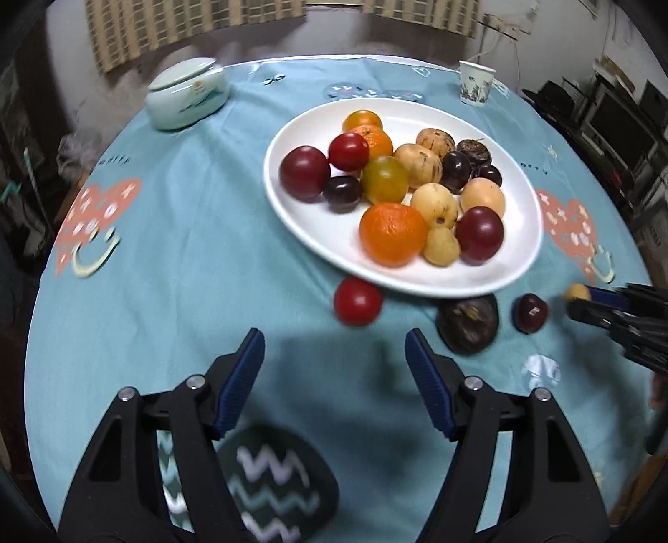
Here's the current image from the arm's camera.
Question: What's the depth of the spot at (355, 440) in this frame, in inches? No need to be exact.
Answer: Close to 5in.

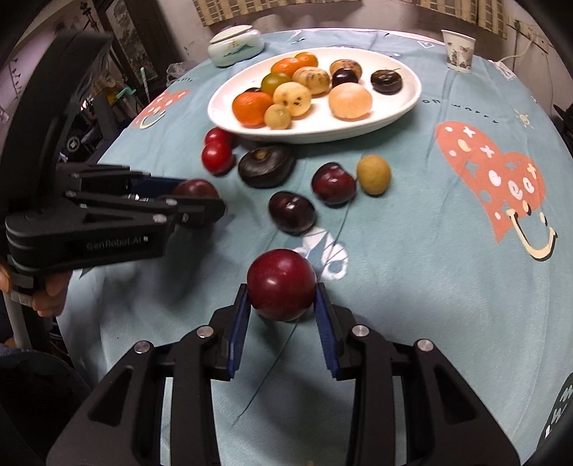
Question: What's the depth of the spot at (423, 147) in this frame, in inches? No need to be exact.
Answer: Close to 6in.

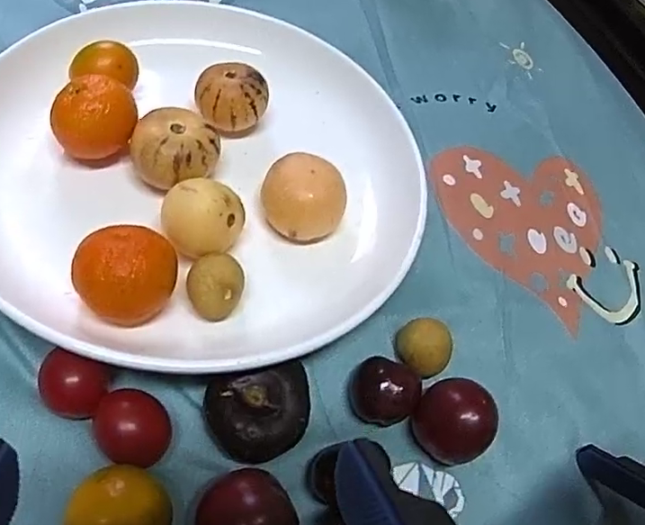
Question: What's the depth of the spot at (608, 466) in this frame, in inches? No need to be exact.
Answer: Close to 10in.

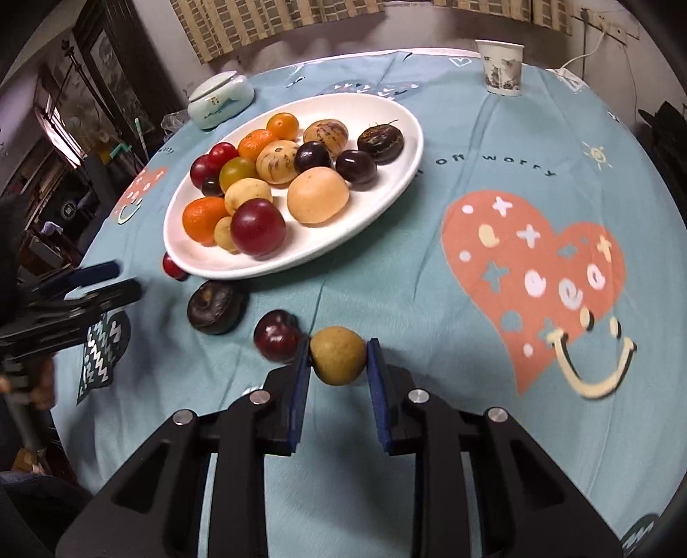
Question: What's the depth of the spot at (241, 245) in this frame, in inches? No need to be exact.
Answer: Close to 7in.

